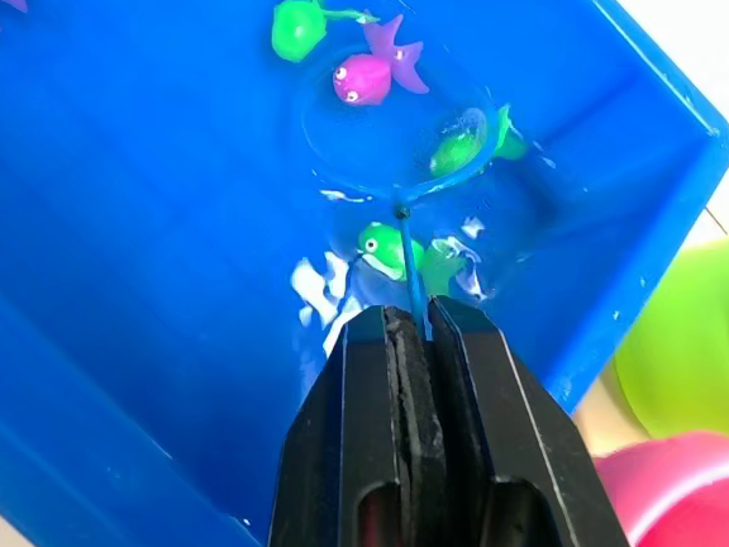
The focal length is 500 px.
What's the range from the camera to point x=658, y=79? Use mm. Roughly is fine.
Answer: roughly 154 mm
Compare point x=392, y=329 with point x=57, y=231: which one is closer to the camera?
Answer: point x=392, y=329
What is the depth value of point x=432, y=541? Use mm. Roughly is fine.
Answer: roughly 62 mm
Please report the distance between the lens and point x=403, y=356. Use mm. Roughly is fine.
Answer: roughly 74 mm
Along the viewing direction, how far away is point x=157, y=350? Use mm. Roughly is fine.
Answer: roughly 154 mm
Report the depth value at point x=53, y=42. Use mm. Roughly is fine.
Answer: roughly 163 mm
